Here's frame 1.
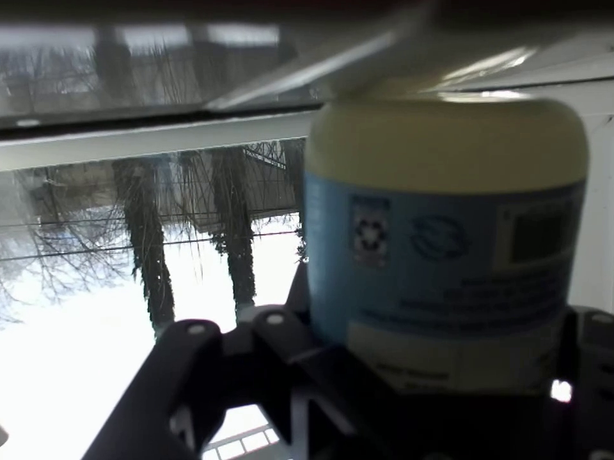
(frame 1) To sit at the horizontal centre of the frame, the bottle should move left.
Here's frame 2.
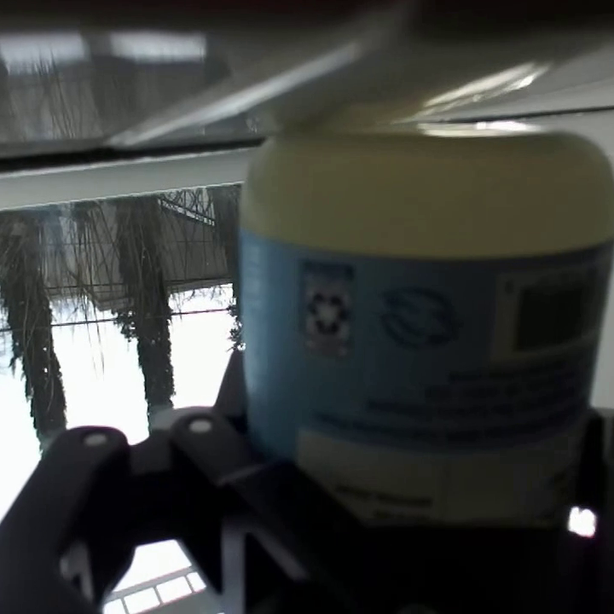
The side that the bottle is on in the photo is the right.
